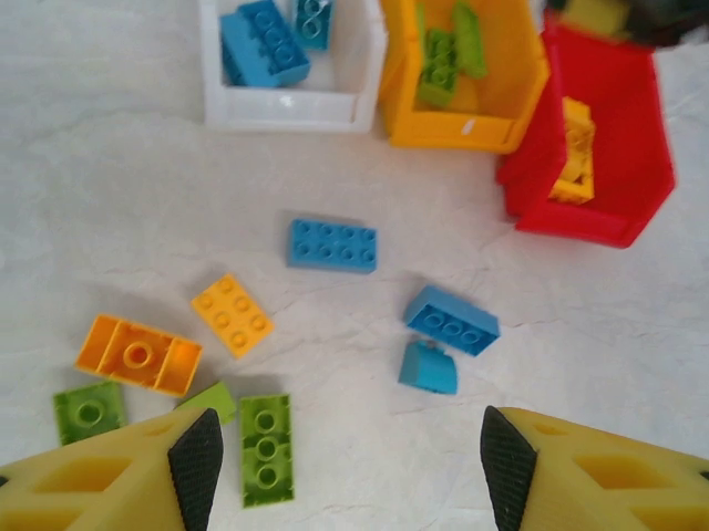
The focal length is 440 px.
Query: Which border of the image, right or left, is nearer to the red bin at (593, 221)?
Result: Right
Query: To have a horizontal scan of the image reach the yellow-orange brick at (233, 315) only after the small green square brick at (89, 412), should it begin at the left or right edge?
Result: Left
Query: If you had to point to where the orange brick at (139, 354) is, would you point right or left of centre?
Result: Left
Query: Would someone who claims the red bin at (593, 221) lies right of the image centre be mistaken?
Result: No
